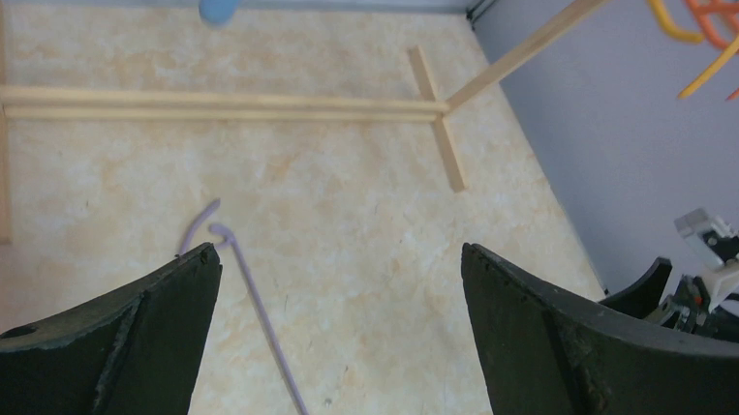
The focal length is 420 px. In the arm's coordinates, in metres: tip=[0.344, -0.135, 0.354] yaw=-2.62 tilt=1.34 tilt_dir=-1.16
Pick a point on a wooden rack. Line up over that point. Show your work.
Wooden rack: pixel (9, 101)
Going straight down, the gripper lands at: (202, 349)
Gap right in the image: about -0.218 m
Gap up in the image: about 0.214 m
Image right, in the arm's axes = (cos(yaw), sin(yaw)) = (cos(-2.62), sin(-2.62)) = (-0.867, -0.498)
Image up, in the arm's axes = (-sin(yaw), cos(yaw)) = (0.498, -0.867)
Move = gap right * image right + gap up * image up = -0.218 * (-0.867, -0.498) + 0.214 * (0.498, -0.867) = (0.296, -0.077) m
Goal = tip + move = (0.344, -0.135) + (0.296, -0.077) = (0.640, -0.212) m
Distance to move = sqrt(0.296^2 + (-0.077)^2) = 0.306 m
Lined up already (within 0.02 m)? 0.306 >= 0.02, so no
